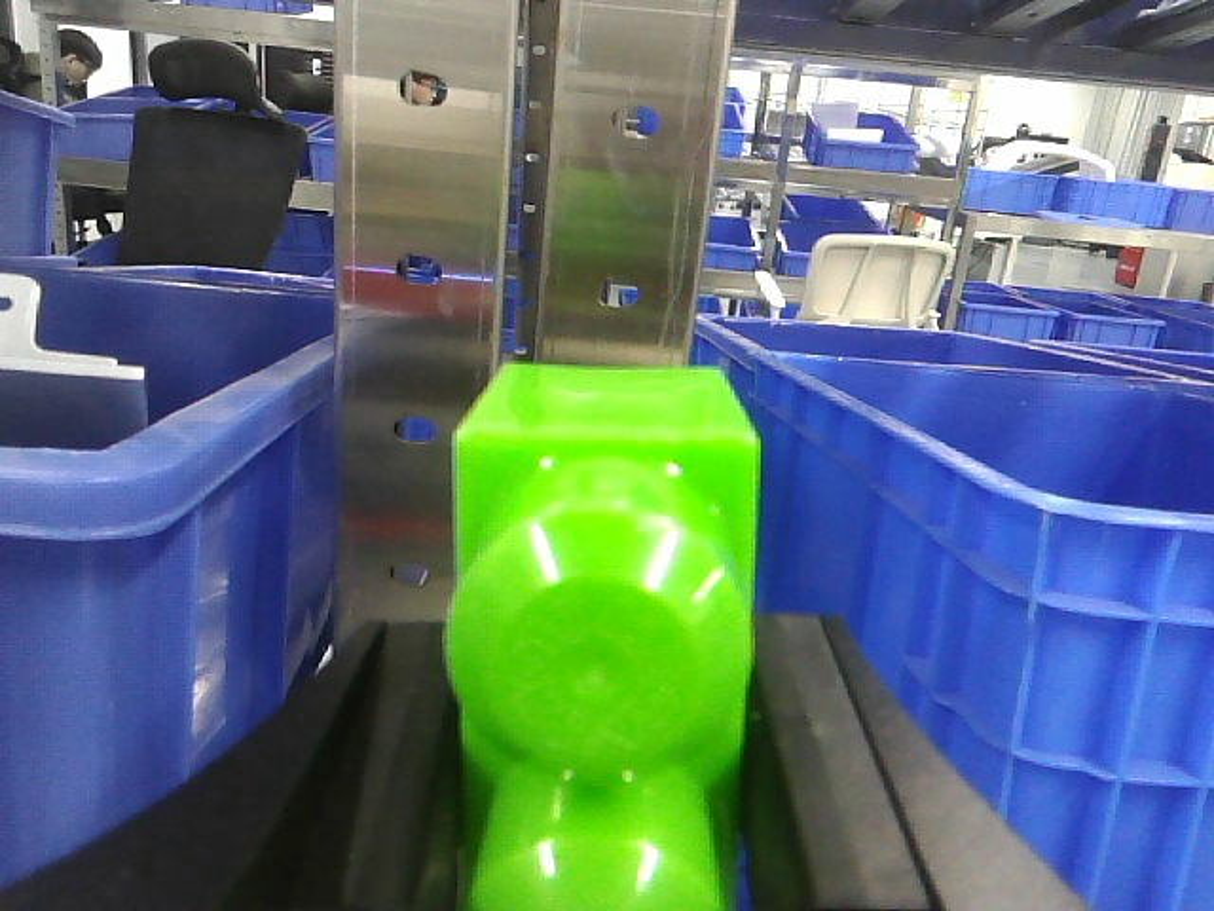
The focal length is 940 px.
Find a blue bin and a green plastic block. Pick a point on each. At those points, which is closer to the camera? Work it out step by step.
Blue bin: at (165, 555), depth ≈ 22.0 cm
Green plastic block: at (609, 483), depth ≈ 9.6 cm
Comparison: 9.6 < 22.0
Answer: green plastic block
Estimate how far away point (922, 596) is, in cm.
33.6
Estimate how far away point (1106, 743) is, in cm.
27.4
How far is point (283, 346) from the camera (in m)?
0.67
